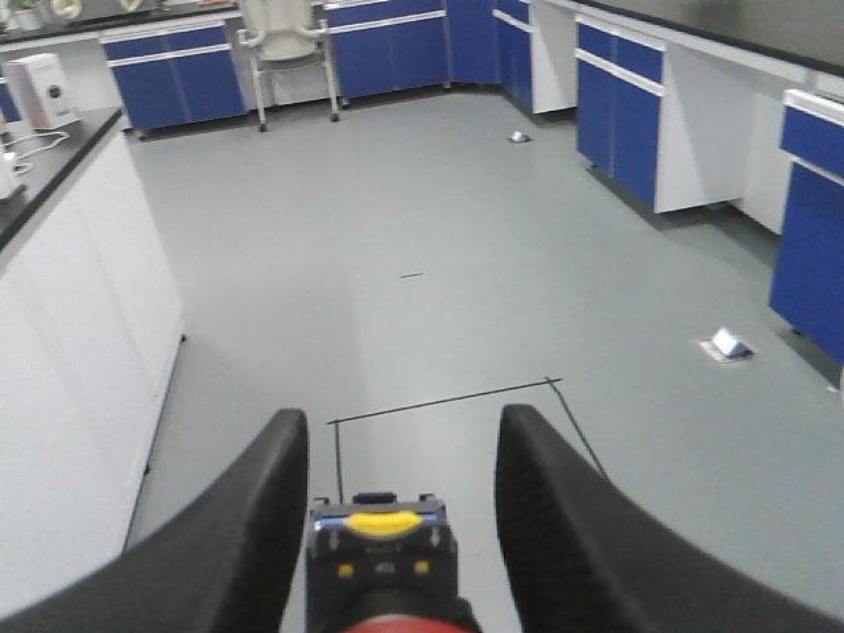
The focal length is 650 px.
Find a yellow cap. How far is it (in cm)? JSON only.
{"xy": [376, 524], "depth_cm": 15.3}
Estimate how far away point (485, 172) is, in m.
3.191
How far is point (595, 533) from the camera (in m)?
0.078
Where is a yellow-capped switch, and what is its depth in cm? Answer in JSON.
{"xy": [347, 570], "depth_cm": 14.4}
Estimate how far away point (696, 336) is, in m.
1.859
